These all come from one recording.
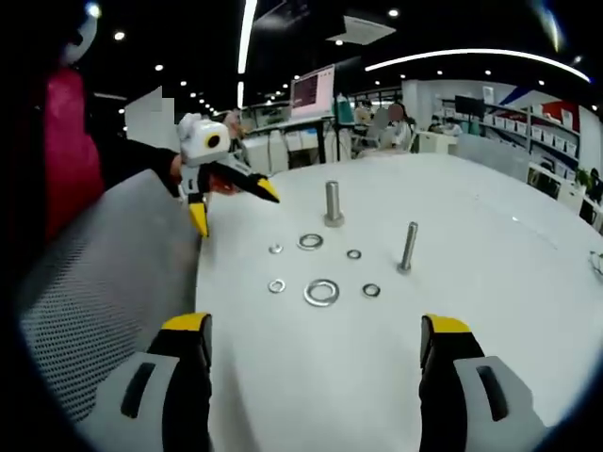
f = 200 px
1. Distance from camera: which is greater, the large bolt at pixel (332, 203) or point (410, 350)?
Of the large bolt at pixel (332, 203) and point (410, 350), the more distant from the viewpoint is the large bolt at pixel (332, 203).
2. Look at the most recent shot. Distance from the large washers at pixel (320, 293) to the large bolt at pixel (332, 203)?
Going straight from the large bolt at pixel (332, 203) to the large washers at pixel (320, 293) covers 14.3 cm.
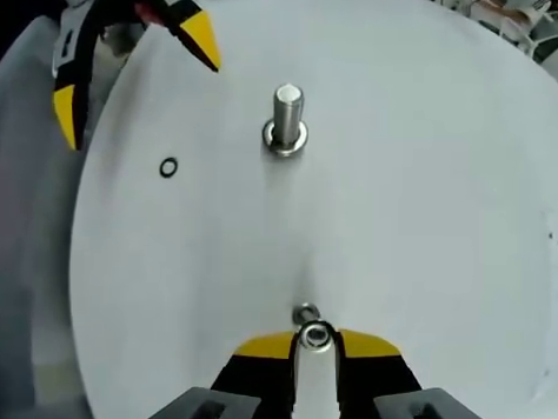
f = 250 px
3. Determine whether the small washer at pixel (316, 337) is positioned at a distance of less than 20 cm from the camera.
yes
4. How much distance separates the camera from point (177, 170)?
From where the picture was taken, point (177, 170) is about 20.3 cm away.
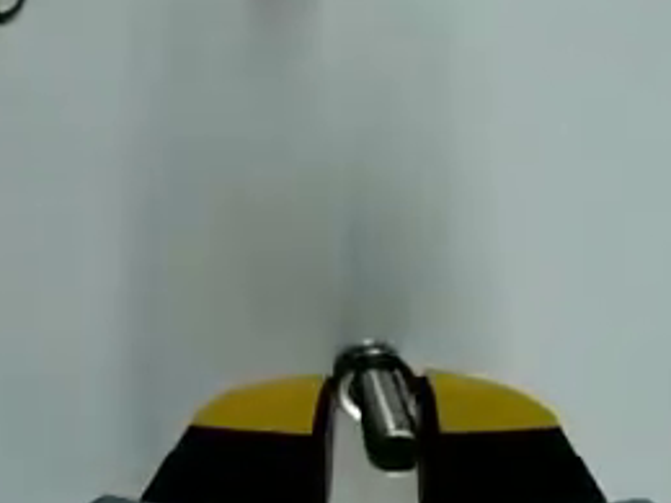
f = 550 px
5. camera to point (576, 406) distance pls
The camera is separated from point (576, 406) by 14.8 cm.
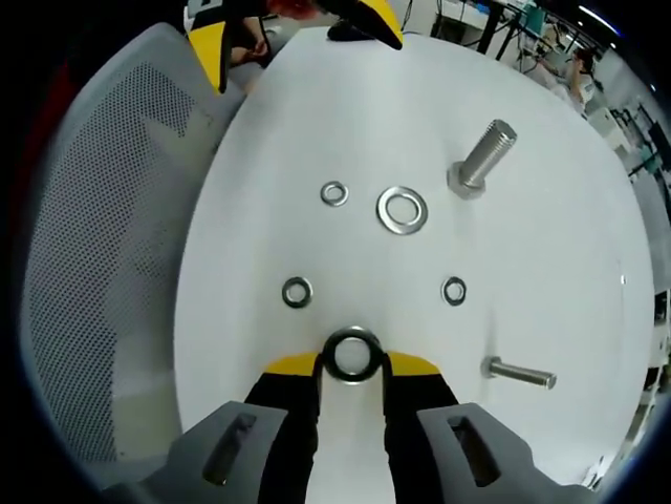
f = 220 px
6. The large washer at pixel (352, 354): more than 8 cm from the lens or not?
yes
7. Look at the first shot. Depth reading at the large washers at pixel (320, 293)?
Along the camera's viewing axis, the large washers at pixel (320, 293) are 19.8 cm out.
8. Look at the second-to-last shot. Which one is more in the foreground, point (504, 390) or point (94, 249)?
Between point (504, 390) and point (94, 249), the one that comes first in depth is point (504, 390).
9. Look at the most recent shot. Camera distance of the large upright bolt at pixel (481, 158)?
Seen from the camera, the large upright bolt at pixel (481, 158) lies at a depth of 11.4 cm.
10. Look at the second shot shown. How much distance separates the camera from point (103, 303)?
The image puts point (103, 303) at a depth of 17.5 cm.
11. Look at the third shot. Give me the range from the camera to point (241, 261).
The camera sees point (241, 261) at a depth of 14.8 cm.
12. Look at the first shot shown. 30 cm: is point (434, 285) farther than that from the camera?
no
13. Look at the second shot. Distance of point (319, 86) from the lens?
Point (319, 86) is at a depth of 22.6 cm.
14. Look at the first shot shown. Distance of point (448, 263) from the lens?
From the lens, point (448, 263) is about 20.5 cm away.
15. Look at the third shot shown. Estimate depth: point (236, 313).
From the lens, point (236, 313) is about 14.8 cm away.
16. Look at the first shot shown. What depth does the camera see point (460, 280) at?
The distance from the camera to point (460, 280) is 17.8 cm.
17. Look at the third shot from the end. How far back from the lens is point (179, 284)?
Point (179, 284) sits 18.1 cm from the camera.
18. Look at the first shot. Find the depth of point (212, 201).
The camera is separated from point (212, 201) by 49.2 cm.
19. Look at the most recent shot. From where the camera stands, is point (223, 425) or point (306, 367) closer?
Comparing point (223, 425) and point (306, 367), the smaller distance from the camera belongs to point (223, 425).
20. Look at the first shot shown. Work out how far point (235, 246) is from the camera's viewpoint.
The depth of point (235, 246) is 29.0 cm.
